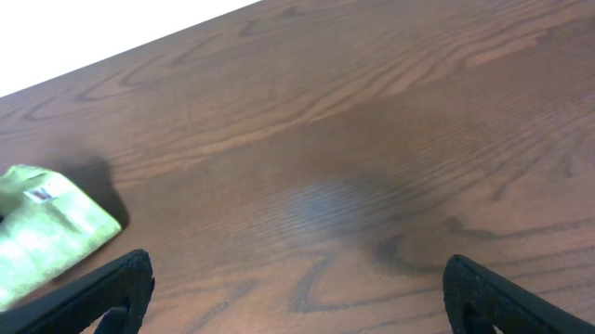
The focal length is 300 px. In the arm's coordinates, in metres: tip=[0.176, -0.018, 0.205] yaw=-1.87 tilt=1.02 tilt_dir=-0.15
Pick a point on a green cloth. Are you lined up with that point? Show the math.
Green cloth: pixel (57, 226)
Spot straight below the gripper: (352, 330)
Gap right in the picture ≈ -0.321 m
Gap up in the picture ≈ 0.103 m
Picture right, in the arm's axes = (cos(yaw), sin(yaw)) = (cos(-1.87), sin(-1.87)) = (-0.295, -0.956)
Picture up, in the arm's axes = (-sin(yaw), cos(yaw)) = (0.956, -0.295)
Move = gap right × picture right + gap up × picture up = -0.321 × (-0.295, -0.956) + 0.103 × (0.956, -0.295) = (0.193, 0.276) m
Goal = tip + move = (0.176, -0.018) + (0.193, 0.276) = (0.369, 0.258) m
Distance to move = √(0.193² + 0.276²) = 0.337 m
Lined up (within 0.02 m)? 0.337 ≥ 0.02, so no
